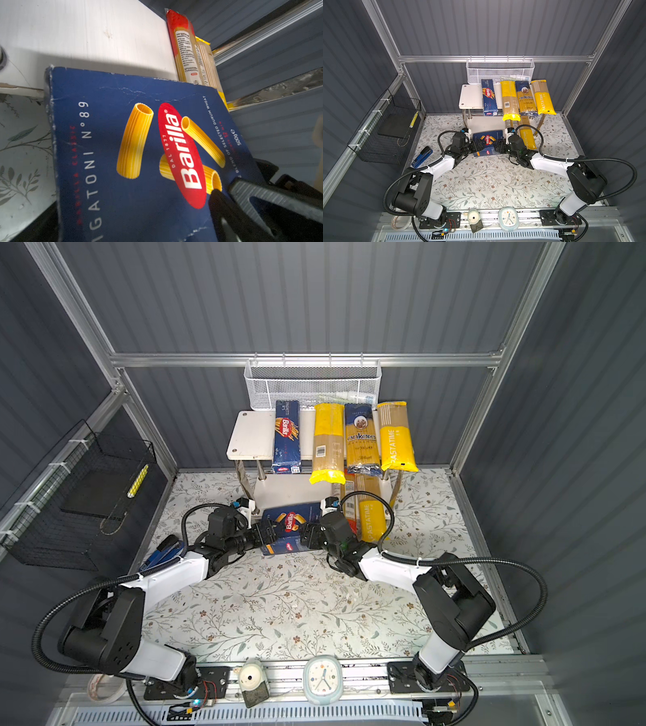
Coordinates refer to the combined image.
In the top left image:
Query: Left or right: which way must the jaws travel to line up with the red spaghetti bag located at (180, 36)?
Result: Right.
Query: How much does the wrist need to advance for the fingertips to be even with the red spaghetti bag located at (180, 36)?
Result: 27.1 centimetres.
